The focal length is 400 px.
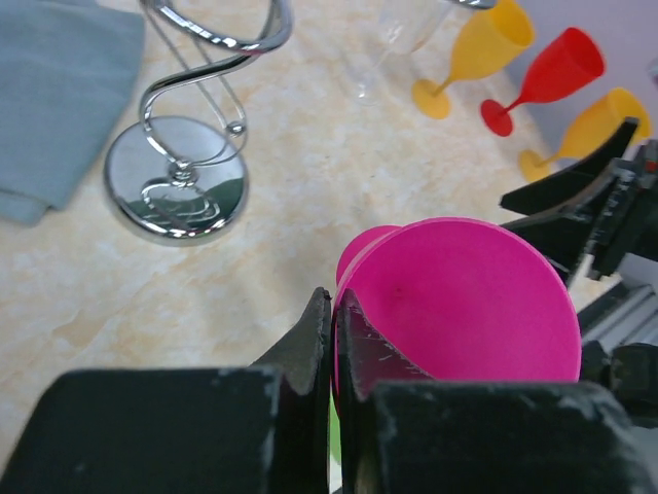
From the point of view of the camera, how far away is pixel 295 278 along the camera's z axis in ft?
1.49

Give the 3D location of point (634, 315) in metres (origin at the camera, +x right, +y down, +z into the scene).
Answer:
(0.518, 0.117, 0.684)

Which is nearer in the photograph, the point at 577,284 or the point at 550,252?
the point at 550,252

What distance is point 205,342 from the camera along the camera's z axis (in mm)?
395

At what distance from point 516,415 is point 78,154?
0.45 m

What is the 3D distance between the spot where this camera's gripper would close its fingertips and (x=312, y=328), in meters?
0.05

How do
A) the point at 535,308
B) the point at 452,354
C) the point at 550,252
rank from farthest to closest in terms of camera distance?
the point at 550,252 > the point at 452,354 > the point at 535,308

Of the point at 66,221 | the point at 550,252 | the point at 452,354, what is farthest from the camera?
the point at 66,221

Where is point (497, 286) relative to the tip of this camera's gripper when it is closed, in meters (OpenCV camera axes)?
(0.064, -0.004, 0.010)

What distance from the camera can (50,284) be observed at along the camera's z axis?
1.170 ft

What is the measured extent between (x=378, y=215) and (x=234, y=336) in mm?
241

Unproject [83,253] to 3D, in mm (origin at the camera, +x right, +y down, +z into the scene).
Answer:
(-236, 6, 375)

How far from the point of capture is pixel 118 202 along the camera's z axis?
0.39m

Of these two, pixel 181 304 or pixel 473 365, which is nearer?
pixel 473 365

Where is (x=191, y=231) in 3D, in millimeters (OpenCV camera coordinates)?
(-144, -17, 405)

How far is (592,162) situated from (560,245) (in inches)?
4.01

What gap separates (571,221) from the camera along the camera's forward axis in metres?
0.27

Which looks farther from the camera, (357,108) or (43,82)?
(357,108)

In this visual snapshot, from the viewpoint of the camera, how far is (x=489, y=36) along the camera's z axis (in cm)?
49.3

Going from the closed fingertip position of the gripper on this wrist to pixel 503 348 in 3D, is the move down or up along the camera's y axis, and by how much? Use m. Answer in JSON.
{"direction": "down", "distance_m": 0.021}

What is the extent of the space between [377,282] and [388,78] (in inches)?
20.81

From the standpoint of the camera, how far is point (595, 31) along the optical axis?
2.198 ft

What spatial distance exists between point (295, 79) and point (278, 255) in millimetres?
254

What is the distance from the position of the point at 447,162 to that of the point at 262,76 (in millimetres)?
298

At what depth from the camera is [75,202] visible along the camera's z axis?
1.265 feet

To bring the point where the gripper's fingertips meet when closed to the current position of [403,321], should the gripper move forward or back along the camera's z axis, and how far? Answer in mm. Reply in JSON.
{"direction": "forward", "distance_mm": 36}

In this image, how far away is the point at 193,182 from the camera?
41.9cm
